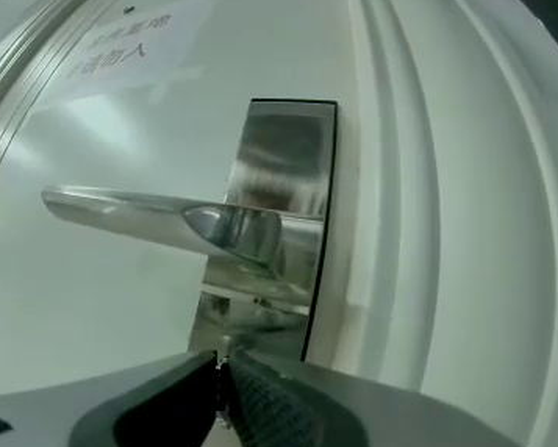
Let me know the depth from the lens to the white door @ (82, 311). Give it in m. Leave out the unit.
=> 0.139
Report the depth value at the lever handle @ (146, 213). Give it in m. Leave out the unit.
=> 0.088
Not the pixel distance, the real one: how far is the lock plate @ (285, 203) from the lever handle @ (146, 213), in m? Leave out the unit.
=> 0.086
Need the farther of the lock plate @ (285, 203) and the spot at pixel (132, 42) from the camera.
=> spot at pixel (132, 42)
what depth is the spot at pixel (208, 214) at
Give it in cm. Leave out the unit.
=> 8.6
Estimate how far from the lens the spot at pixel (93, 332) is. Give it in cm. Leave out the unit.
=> 13.4
